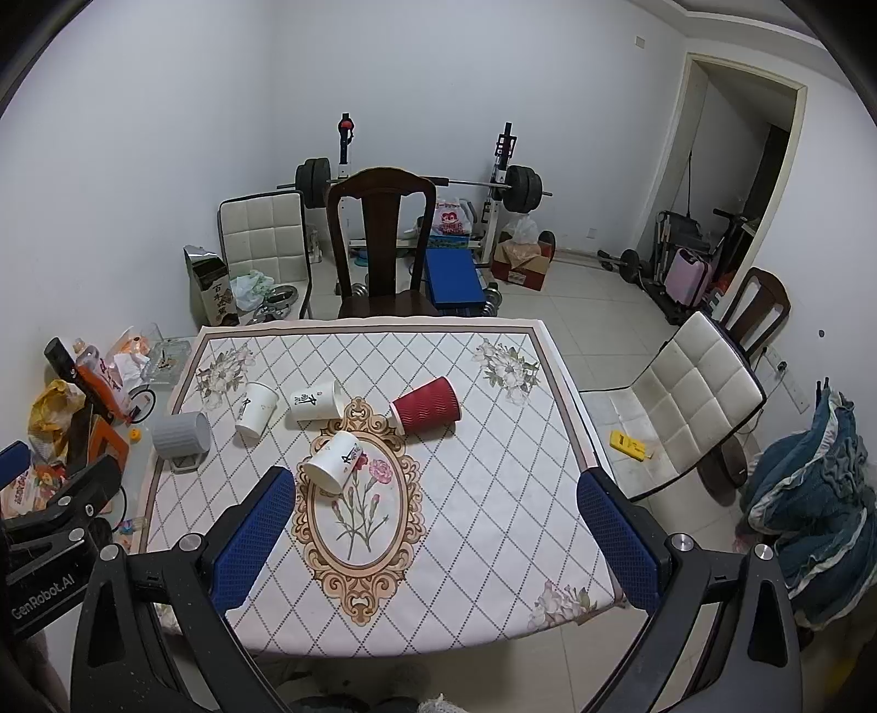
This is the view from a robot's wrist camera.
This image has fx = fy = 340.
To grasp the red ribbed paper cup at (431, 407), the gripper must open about 7.3cm.
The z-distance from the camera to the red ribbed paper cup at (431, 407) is 58.1cm.
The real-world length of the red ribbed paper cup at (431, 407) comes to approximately 11.2cm.
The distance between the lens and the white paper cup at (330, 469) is 48.3cm.
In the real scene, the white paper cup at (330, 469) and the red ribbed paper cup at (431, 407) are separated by 20.1cm, point to point.
